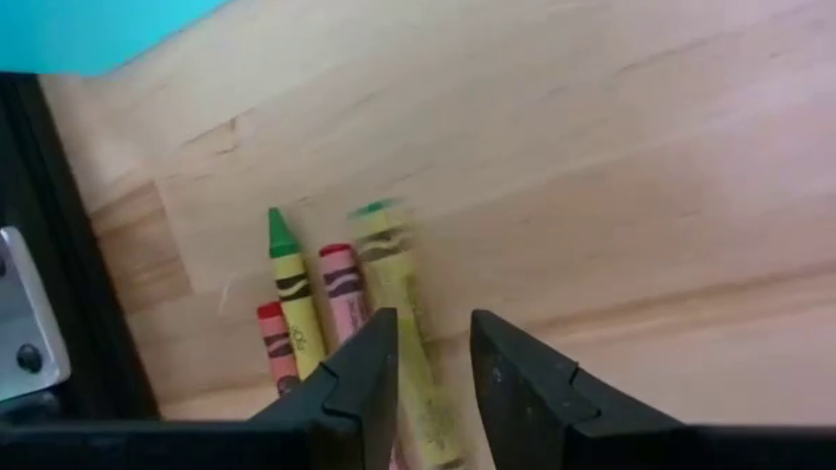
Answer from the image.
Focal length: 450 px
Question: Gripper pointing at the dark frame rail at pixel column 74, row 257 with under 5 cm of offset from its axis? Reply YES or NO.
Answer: NO.

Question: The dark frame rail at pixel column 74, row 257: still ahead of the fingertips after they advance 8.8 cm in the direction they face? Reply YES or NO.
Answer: NO.

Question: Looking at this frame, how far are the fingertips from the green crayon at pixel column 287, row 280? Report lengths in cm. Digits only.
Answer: 4.3

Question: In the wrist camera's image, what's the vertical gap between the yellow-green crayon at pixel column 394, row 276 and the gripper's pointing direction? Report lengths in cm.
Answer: 1.0 up

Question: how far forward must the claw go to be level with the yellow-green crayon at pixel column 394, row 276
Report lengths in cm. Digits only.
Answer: 0.9

